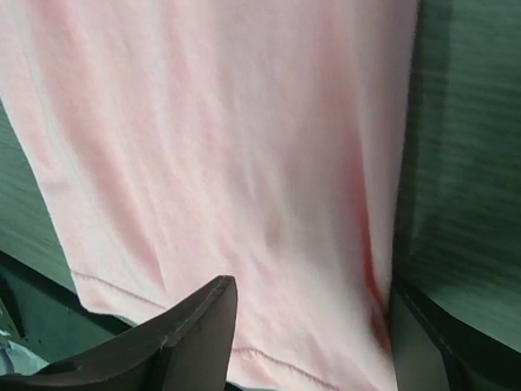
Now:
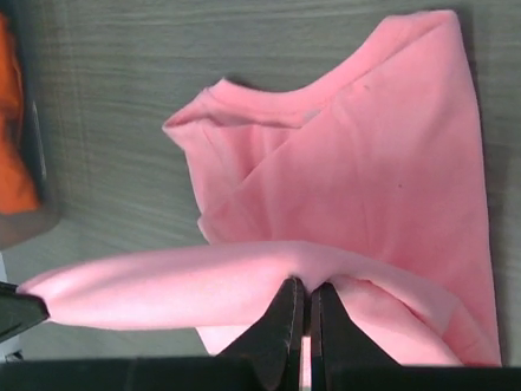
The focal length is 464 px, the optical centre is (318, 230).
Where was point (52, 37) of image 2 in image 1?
out of view
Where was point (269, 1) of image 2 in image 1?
out of view
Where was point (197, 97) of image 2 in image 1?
out of view
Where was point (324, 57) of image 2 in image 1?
out of view
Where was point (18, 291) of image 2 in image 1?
out of view
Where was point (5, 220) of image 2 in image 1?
out of view
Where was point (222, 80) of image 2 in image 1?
out of view
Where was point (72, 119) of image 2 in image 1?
out of view
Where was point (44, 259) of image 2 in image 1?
out of view
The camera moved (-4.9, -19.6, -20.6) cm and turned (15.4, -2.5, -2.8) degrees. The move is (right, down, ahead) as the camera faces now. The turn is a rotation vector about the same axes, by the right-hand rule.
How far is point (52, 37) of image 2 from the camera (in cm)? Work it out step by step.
Same point in image 1: out of view, so can't triangulate
Estimated depth ≈ 44.2 cm
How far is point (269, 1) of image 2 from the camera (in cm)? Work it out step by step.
Same point in image 1: out of view, so can't triangulate
Estimated depth ≈ 29.1 cm
